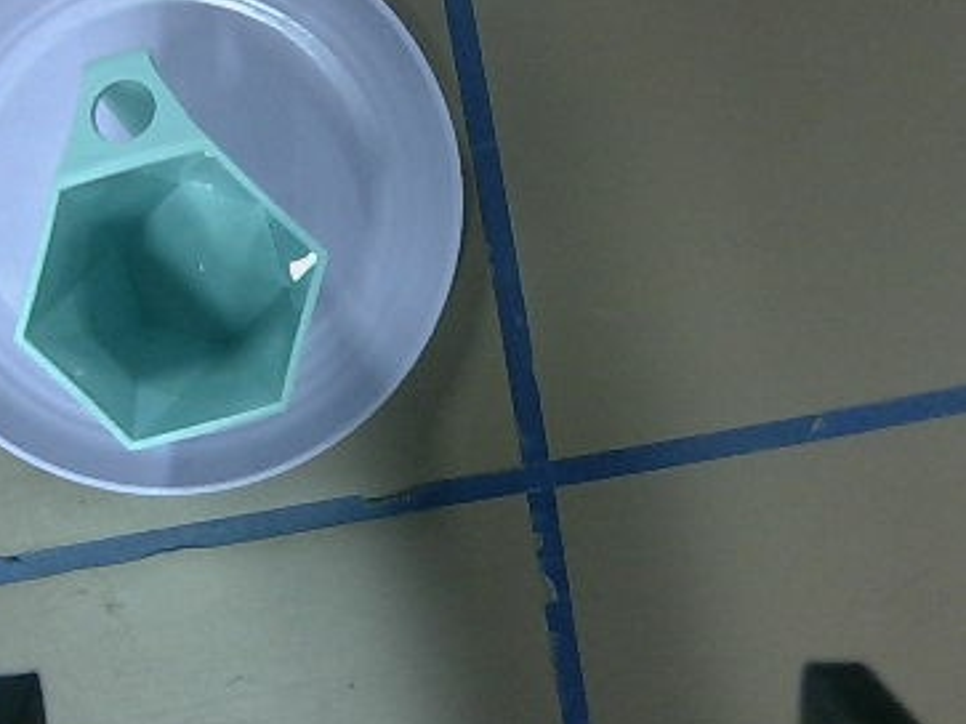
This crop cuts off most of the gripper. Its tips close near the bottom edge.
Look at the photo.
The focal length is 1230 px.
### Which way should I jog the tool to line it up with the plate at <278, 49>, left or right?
left

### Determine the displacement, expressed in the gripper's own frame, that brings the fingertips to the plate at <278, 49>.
left by 1.1 inches, then up by 3.8 inches, then forward by 11.0 inches

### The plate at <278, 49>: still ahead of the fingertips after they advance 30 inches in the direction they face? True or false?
false

